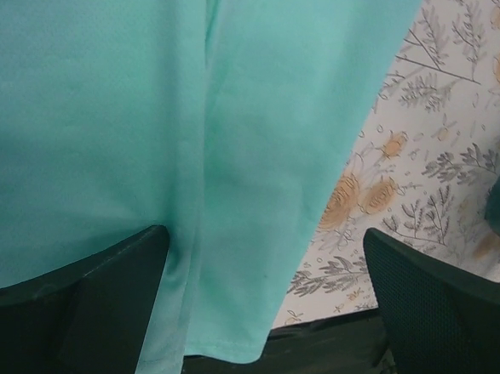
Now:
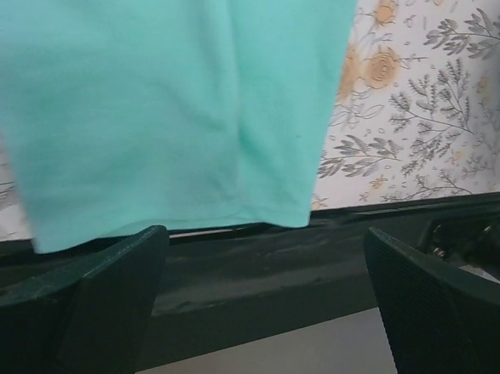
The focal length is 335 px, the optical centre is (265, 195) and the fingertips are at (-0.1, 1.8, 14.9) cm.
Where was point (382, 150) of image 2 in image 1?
[364, 266]
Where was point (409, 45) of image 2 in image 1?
[408, 175]
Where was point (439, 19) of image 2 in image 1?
[440, 152]
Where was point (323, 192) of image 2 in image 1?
[299, 309]
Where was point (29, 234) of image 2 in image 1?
out of view
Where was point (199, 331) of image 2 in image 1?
out of view
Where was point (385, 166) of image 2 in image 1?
[364, 280]
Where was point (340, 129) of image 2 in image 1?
[329, 252]
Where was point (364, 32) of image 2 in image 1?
[371, 164]
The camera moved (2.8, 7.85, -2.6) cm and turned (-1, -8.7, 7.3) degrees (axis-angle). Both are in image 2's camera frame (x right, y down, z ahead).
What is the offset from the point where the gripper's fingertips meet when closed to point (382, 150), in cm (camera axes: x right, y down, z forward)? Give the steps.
In image 1: (364, 266)
Lens distortion: small
Without the rotation = (364, 266) rotated by (1, 8.7, -7.3) degrees = (430, 247)
Parallax in y = 247 - 150 = 97 px
Pixels from centre = 247 - 195 = 52 px
Depth = (focal length * move down - pixels from centre * move ahead) / parallax = (335 * 7.85 - 52 * (-2.6)) / 97 = (2629.75 - (-135.2)) / 97 = 2764.95 / 97 = 28.5 cm
Right of the camera = (x - centre x) * depth / focal length = (382 - 265) * 28.5 / 335 = 10.0 cm
Down from the camera = (y - centre y) * depth / focal length = (150 - 195) * 28.5 / 335 = -3.8 cm
From the fingertips = (right, down, depth) - fingertips = (10.0, -3.8, 28.5) - (-0.1, 1.8, 14.9) = (10.1, -5.6, 13.6) cm
If I closed now, would that point be between the fingertips? no
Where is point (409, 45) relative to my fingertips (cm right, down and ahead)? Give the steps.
In image 1: (408, 175)
Lens distortion: small
Without the rotation = (408, 175) rotated by (1, 8.7, -7.3) degrees = (468, 144)
Parallax in y = 144 - 45 = 99 px
Pixels from centre = 144 - 195 = -51 px
Depth = (focal length * move down - pixels from centre * move ahead) / parallax = (335 * 7.85 - (-51) * (-2.6)) / 99 = (2629.75 - 132.6) / 99 = 2497.15 / 99 = 25.2 cm
Right of the camera: about 11.0 cm
Down from the camera: about -11.5 cm
From the fingertips = (right, down, depth) - fingertips = (11.0, -11.5, 25.2) - (-0.1, 1.8, 14.9) = (11.1, -13.3, 10.3) cm
If I closed now, would that point be between the fingertips? no
